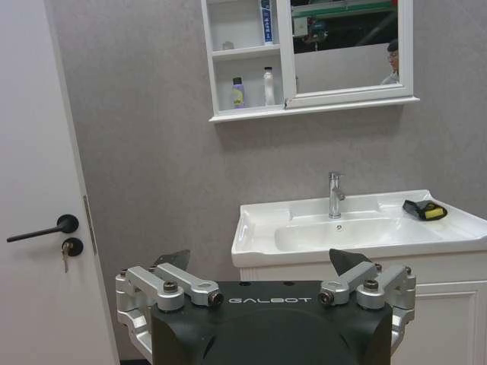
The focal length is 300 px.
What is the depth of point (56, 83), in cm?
17.5
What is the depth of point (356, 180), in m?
0.23
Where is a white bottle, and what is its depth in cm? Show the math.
Position in the image: (268, 76)
Opposite edges: (268, 67), (270, 105)
Apparent size = sqrt((270 - 268)^2 + (105 - 67)^2) = 38 px
True size ≈ 2.8 cm
Depth = focal length * true size / apparent size = 300 * 2.8 / 38 = 22.1 cm
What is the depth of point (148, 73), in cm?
22.0
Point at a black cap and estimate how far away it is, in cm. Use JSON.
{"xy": [393, 46], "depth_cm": 20.9}
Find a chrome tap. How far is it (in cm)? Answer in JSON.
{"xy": [337, 195], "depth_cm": 22.4}
